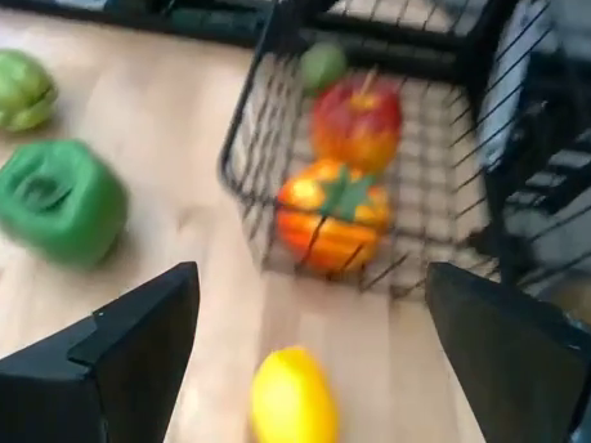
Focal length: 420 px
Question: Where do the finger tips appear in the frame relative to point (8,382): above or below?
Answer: above

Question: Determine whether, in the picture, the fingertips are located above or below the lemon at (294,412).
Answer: above

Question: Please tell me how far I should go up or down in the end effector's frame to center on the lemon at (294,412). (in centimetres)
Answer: down 12.1 cm

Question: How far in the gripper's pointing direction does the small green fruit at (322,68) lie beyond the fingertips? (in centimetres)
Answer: 33.3 cm

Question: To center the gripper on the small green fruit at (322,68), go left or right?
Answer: right

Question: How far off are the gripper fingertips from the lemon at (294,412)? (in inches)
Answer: 5.6 in

